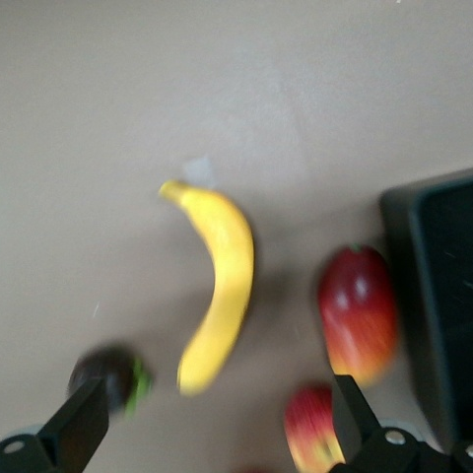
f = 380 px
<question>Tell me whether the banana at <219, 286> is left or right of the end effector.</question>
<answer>Compared with the jaws, the banana at <219, 286> is off to the left.</answer>
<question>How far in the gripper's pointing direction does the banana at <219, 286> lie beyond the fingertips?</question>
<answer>The forward offset of the banana at <219, 286> from the gripper's fingertips along the gripper's axis is 15.8 cm.</answer>
